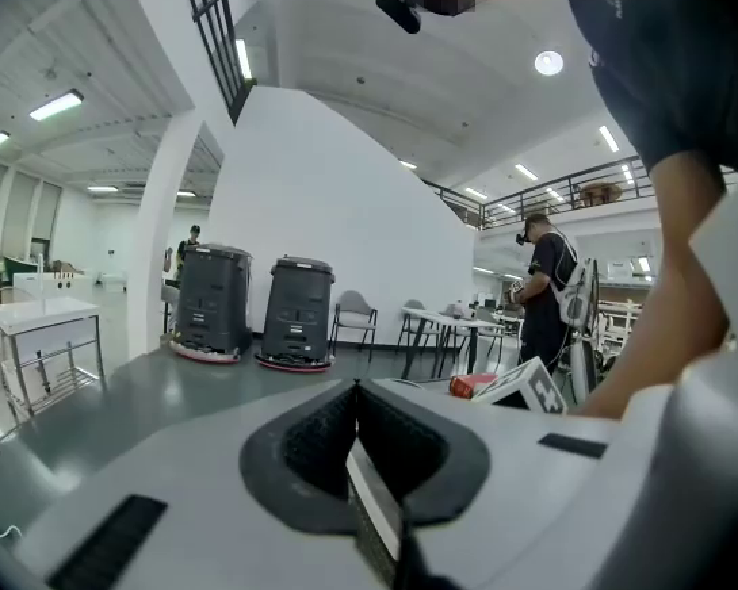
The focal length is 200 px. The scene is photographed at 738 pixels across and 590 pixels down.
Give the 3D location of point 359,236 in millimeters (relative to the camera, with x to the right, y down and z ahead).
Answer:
(-117, -767, 2584)

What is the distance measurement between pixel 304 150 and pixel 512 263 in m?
6.592

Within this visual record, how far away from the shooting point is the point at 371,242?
2.649 meters

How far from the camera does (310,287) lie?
173.0cm

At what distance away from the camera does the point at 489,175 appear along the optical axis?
6188mm

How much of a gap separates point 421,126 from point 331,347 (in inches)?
250.40

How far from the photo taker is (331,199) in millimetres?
2409

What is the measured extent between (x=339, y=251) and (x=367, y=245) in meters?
0.391

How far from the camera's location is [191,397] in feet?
3.127

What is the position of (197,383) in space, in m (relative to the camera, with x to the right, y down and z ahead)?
(-1.195, 0.656, 1.109)

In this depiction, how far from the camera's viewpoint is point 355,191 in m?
2.504

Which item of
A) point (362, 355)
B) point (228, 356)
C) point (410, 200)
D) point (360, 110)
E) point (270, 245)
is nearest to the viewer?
point (228, 356)

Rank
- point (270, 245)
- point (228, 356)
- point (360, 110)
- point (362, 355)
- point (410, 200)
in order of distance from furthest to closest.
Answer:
point (360, 110)
point (410, 200)
point (362, 355)
point (270, 245)
point (228, 356)

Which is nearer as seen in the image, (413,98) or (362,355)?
(362,355)

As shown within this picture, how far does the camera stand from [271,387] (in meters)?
1.385

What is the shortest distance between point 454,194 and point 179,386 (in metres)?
5.948

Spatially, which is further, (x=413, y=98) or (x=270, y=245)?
(x=413, y=98)

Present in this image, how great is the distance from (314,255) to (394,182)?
156.5 cm

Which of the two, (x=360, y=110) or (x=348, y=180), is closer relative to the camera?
(x=348, y=180)

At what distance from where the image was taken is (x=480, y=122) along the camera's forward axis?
4242mm

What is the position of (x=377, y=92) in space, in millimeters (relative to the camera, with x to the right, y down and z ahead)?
(341, -5274, 3948)

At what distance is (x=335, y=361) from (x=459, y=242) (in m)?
2.637

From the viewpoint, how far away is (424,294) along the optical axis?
9.824 ft
